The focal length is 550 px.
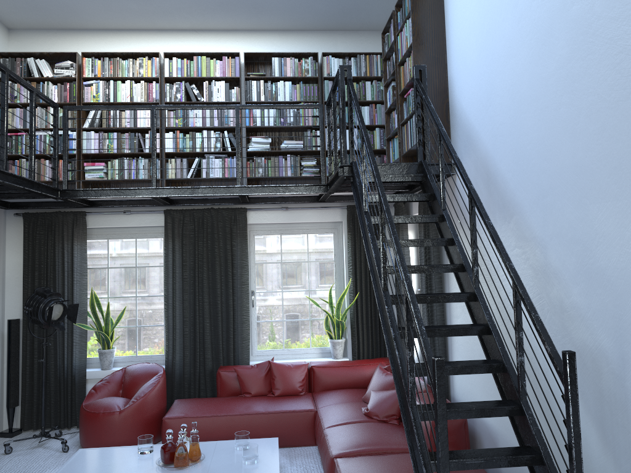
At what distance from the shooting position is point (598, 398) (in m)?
2.58

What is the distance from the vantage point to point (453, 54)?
4463mm

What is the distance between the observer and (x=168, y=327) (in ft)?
20.1

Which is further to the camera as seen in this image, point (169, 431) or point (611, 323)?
point (169, 431)

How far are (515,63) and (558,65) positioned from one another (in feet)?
1.70

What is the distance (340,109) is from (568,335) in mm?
2473

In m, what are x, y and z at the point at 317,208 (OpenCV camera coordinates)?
(0.03, -0.07, 6.37)

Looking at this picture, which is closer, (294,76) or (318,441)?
(318,441)

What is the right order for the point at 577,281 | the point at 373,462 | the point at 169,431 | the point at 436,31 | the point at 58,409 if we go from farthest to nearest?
the point at 58,409 > the point at 436,31 > the point at 169,431 > the point at 373,462 > the point at 577,281

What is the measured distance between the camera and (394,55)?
207 inches

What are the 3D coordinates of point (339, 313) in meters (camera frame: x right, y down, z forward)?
(0.28, 1.14, 6.25)

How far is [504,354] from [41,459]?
14.4 feet

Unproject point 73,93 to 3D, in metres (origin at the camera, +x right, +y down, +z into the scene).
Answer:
(-2.69, -1.34, 6.06)

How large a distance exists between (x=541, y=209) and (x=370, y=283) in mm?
3413

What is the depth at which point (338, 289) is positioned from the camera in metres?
6.51

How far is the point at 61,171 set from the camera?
19.7ft

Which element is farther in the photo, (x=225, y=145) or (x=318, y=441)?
(x=225, y=145)

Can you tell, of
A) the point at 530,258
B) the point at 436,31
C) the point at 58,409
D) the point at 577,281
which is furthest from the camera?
the point at 58,409

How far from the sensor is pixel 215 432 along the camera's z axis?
16.7 ft

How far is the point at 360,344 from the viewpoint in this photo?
20.4ft

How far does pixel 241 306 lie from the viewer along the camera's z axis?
243 inches

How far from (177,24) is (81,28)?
3.71 feet

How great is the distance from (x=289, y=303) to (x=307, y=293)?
0.80 feet
